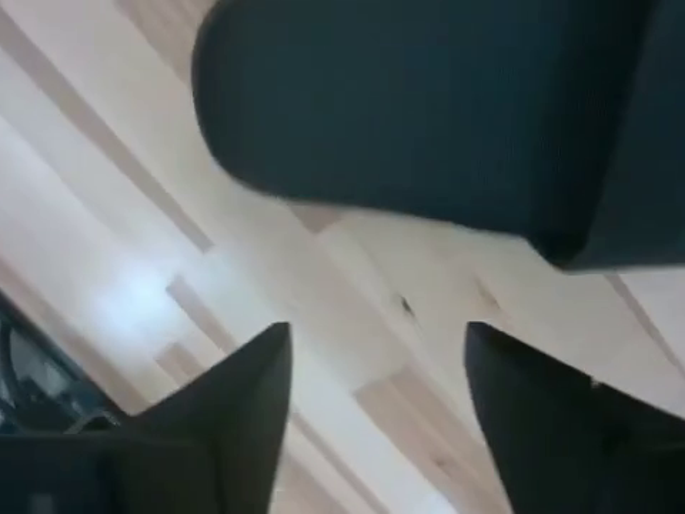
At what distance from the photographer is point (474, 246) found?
0.187m

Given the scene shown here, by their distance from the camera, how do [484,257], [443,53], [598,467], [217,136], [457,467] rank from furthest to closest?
[457,467] → [484,257] → [217,136] → [443,53] → [598,467]

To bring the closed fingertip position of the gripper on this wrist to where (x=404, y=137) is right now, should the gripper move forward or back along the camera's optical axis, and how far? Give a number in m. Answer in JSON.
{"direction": "forward", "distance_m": 0.040}

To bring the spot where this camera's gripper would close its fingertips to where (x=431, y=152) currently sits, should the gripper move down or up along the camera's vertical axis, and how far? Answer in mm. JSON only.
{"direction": "up", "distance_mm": 53}

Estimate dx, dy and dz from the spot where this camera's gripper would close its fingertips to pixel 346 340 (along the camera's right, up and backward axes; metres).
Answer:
(-0.007, -0.021, -0.113)

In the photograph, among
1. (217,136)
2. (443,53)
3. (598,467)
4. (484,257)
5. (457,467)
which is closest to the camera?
(598,467)

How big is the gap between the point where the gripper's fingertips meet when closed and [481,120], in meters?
0.076

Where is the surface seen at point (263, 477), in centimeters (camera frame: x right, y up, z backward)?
(-1.4, -3.9, -8.1)

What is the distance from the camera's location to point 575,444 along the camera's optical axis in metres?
0.065

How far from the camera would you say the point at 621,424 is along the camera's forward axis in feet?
0.200

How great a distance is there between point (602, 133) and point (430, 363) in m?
0.125

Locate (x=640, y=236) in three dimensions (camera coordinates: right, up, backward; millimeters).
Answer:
(73, 5, -114)

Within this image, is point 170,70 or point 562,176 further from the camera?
point 170,70

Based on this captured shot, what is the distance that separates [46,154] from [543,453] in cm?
24.7

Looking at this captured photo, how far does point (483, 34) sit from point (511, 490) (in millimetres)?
116

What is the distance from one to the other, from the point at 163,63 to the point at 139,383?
0.184m

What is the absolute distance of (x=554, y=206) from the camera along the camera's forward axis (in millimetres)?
142

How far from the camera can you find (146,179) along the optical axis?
0.703 feet

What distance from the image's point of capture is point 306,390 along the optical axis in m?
0.242

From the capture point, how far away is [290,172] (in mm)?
164

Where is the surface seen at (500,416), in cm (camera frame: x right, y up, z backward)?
(3.0, -3.0, -8.8)

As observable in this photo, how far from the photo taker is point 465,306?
199mm

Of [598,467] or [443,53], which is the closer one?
[598,467]

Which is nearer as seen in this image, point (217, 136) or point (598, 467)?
point (598, 467)

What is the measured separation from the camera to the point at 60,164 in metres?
0.224

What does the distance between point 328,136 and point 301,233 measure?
6.0 cm

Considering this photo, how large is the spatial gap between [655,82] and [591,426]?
7.4 cm
